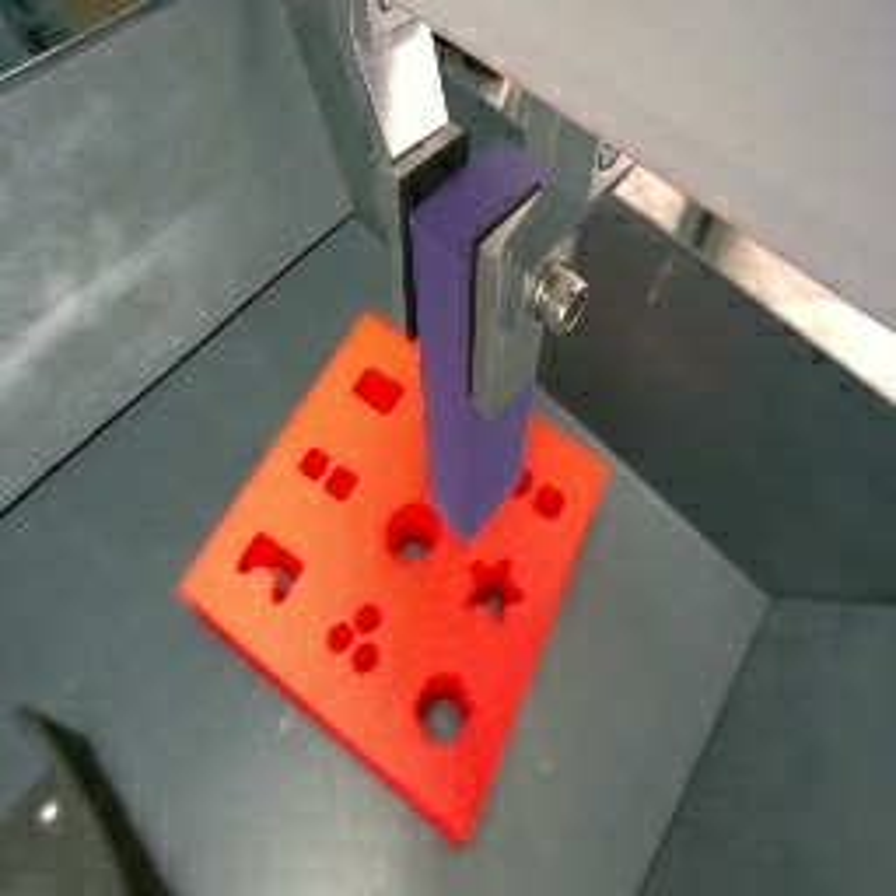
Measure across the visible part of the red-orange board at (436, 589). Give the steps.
True span: about 23.0 cm
Edge pixels: (255, 469), (538, 657)
Span in the image = sqrt((538 - 255)^2 + (657 - 469)^2) = 340 px
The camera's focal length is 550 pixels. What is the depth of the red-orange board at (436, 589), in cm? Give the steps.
Distance from the camera = focal length * true span / span in the image = 550 * 23.0 / 340 = 37.2 cm
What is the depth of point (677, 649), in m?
0.419
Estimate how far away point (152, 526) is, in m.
0.446
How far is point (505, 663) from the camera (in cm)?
36.0
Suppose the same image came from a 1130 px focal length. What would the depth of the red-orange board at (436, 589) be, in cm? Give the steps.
Distance from the camera = focal length * true span / span in the image = 1130 * 23.0 / 340 = 76.4 cm
